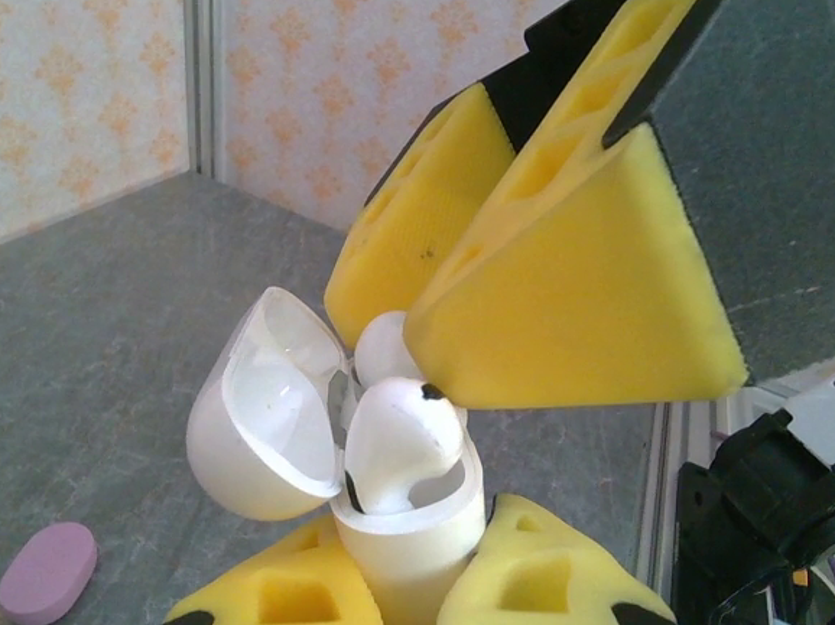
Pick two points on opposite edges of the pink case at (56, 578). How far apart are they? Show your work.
True size ≈ 4.6 cm
Edges: (17, 552), (80, 594)
Size in pixels = √((80 − 17)² + (594 − 552)²) = 76 px
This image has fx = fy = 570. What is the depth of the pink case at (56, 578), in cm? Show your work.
Distance = focal length × true size / size in pixels = 570 × 4.6 / 76 = 34.5 cm
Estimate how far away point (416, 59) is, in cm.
68.0
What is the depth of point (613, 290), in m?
0.066
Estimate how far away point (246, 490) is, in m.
0.067
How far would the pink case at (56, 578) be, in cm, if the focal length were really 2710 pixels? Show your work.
Distance = focal length × true size / size in pixels = 2710 × 4.6 / 76 = 164.0 cm
